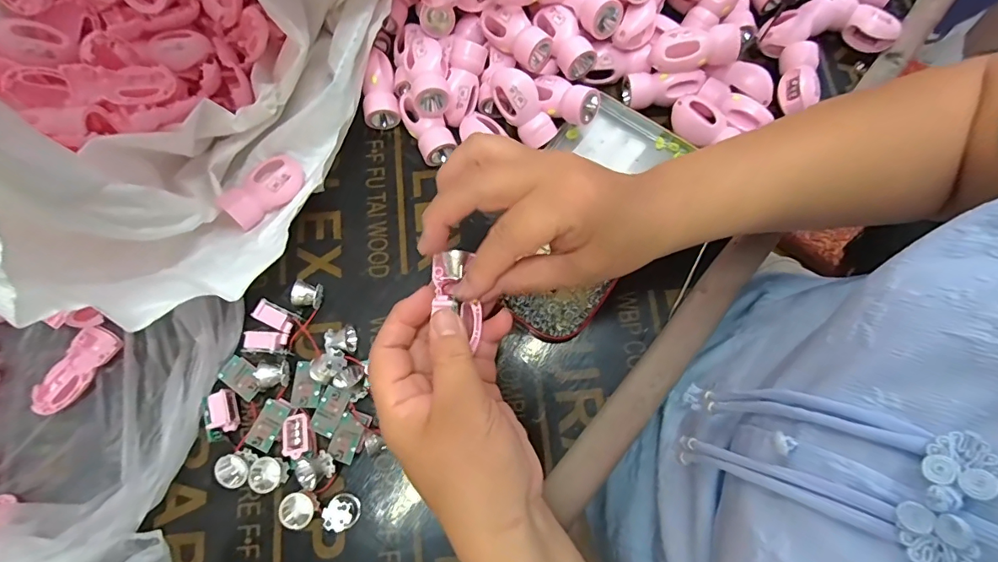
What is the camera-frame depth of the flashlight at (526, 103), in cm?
38.1
